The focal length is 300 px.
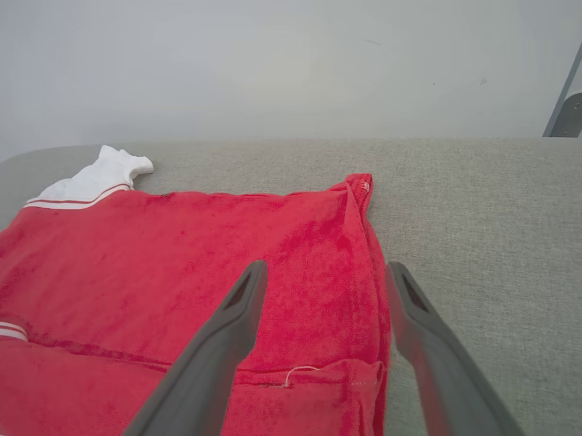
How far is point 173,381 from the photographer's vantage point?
6.5cm

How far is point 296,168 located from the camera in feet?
0.996

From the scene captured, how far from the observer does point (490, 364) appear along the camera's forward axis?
15.9 centimetres

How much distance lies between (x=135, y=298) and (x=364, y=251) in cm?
18.7

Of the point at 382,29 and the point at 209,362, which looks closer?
the point at 209,362

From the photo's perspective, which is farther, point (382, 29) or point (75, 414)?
point (382, 29)

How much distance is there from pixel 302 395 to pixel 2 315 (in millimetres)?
290

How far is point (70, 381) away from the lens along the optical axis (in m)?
0.204

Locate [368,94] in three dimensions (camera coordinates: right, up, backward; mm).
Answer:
(124, 198, -465)

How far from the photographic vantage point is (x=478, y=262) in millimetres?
194

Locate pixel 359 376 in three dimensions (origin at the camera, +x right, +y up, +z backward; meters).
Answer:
(0.039, -0.090, -0.165)

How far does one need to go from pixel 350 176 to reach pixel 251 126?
37.9 cm

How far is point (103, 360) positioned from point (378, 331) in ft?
0.623

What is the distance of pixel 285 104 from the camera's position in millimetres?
528

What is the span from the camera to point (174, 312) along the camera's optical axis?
0.767 ft

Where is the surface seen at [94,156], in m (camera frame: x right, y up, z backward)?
(-0.272, 0.086, -0.436)

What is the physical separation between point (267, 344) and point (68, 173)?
390 millimetres

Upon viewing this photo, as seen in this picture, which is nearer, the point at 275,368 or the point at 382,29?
the point at 275,368

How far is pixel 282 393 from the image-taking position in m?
0.174

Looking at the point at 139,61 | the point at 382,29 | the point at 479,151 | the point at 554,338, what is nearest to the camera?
the point at 554,338

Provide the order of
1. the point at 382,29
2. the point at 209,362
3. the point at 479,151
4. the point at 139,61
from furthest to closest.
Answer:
the point at 139,61
the point at 382,29
the point at 479,151
the point at 209,362

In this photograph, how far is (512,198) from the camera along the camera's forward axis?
0.711ft

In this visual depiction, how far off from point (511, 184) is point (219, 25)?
44.4 cm
